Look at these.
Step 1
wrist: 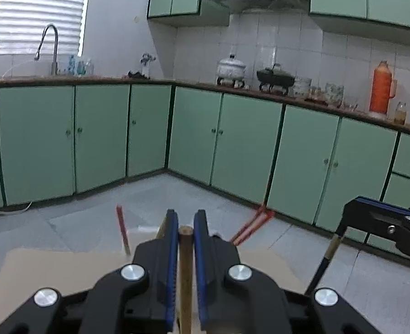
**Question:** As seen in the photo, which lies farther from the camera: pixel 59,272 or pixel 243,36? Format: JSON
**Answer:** {"result": "pixel 243,36"}

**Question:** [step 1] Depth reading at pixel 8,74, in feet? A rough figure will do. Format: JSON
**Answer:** {"result_ft": 5}

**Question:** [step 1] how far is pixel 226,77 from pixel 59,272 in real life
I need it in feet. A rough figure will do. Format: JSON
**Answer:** {"result_ft": 6}

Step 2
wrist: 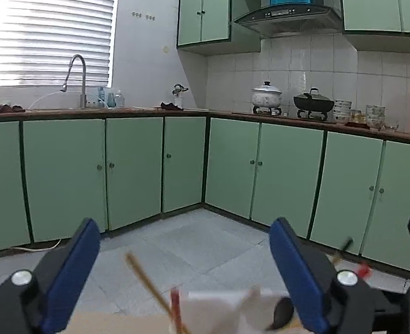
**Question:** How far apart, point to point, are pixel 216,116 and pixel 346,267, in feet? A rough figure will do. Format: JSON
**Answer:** {"result_ft": 5}

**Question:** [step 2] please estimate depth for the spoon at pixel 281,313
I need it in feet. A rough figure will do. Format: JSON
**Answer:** {"result_ft": 1}

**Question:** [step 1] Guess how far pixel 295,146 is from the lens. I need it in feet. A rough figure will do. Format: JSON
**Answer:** {"result_ft": 5}

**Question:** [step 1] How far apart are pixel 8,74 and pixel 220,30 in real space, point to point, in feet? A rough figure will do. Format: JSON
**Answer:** {"result_ft": 6}

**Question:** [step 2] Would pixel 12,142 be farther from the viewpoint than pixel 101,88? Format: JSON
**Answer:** {"result": false}

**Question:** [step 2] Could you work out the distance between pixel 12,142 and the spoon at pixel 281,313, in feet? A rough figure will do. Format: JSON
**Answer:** {"result_ft": 5}

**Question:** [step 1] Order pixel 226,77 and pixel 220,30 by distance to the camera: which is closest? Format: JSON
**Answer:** {"result": "pixel 226,77"}

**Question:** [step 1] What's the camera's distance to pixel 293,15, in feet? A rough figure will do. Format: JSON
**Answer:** {"result_ft": 7}

